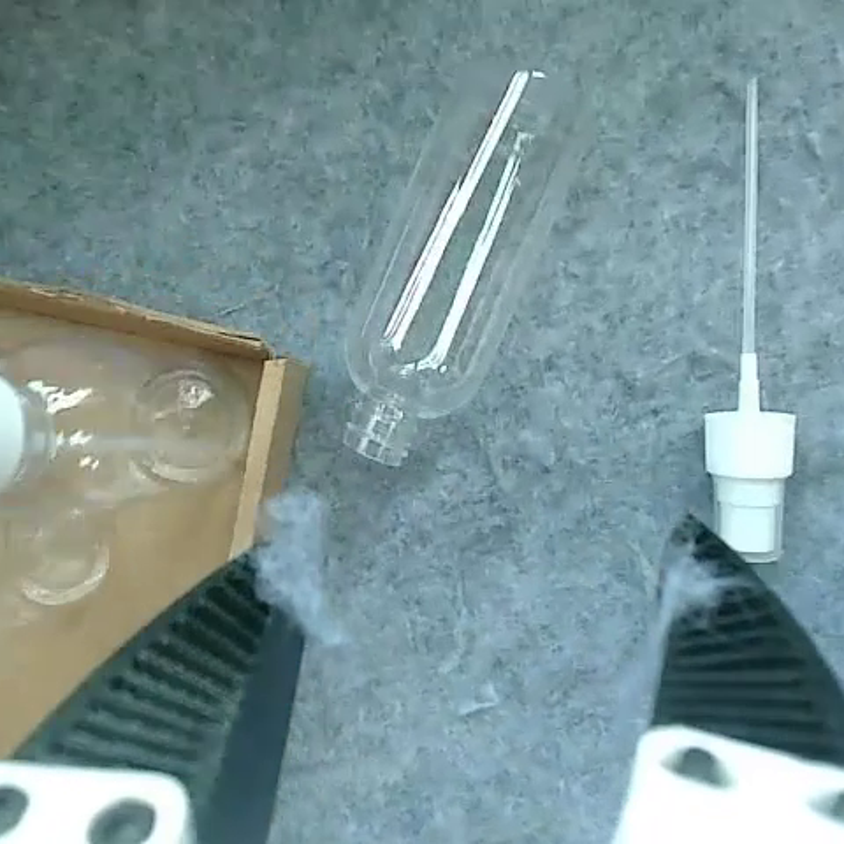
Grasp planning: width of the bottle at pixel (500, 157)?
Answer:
Approx. 4 cm
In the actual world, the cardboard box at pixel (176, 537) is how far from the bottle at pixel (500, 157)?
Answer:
Approx. 15 cm
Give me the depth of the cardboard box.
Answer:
Approx. 25 cm
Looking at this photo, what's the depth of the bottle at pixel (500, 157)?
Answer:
Approx. 24 cm
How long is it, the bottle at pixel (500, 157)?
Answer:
Approx. 13 cm
